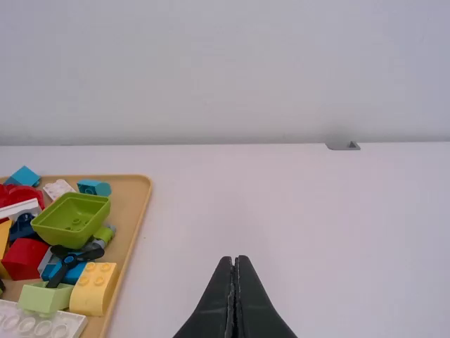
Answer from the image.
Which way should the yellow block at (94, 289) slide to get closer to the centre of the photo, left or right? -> right
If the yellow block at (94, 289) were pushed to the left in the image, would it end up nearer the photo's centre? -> no
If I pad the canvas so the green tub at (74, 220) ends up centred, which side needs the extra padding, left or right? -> left
